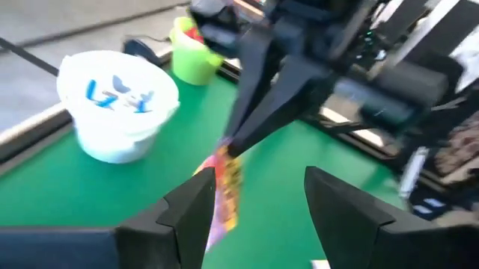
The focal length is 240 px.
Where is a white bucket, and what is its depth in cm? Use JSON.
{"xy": [117, 131], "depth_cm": 31.4}
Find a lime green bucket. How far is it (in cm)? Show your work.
Pixel: (197, 63)
Endpoints: (170, 31), (210, 80)
Apparent size = √((210 − 170)² + (80 − 31)²) = 63 px
Physical size ≈ 14.5 cm
Depth = focal length × physical size / apparent size = 240 × 14.5 / 63 = 55.2 cm
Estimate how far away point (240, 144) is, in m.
0.160
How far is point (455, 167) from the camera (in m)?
2.194
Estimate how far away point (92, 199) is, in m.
0.324
